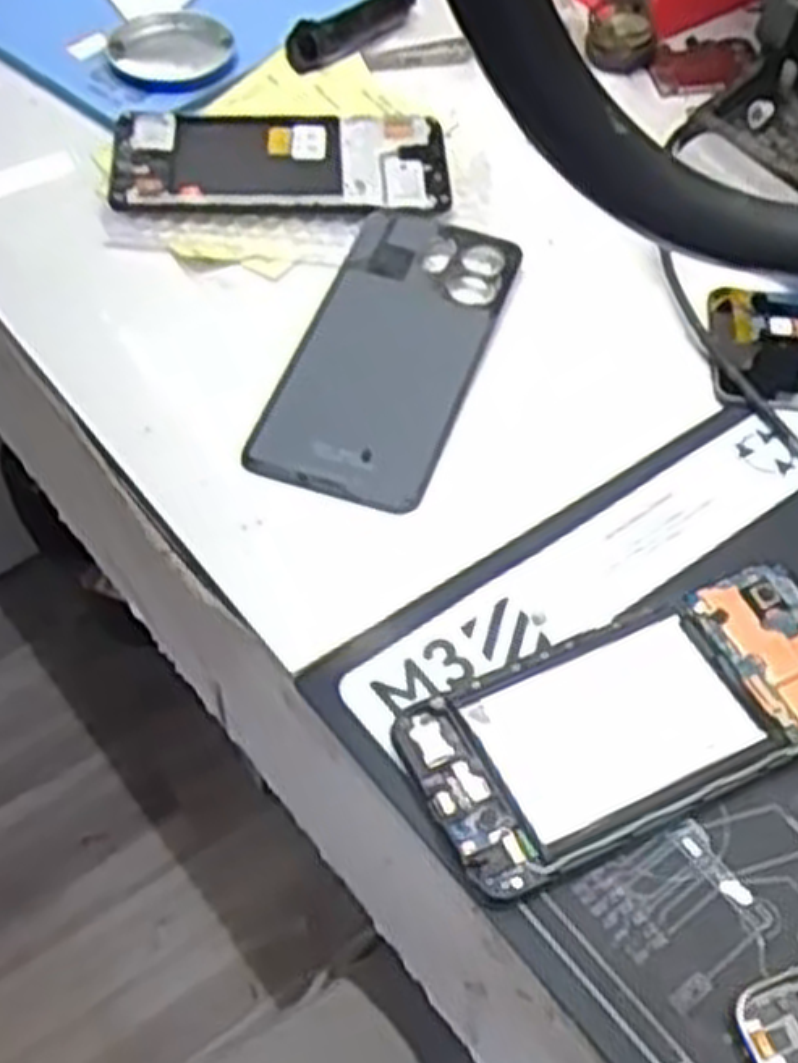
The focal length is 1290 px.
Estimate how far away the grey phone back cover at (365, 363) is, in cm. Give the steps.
Edges: (442, 219), (325, 494)
Real size ≈ 12.9 cm
Size in pixels = √((442 - 325)² + (494 - 219)²) = 299 px
Depth = focal length · real size / size in pixels = 1290 · 12.9 / 299 = 55.7 cm
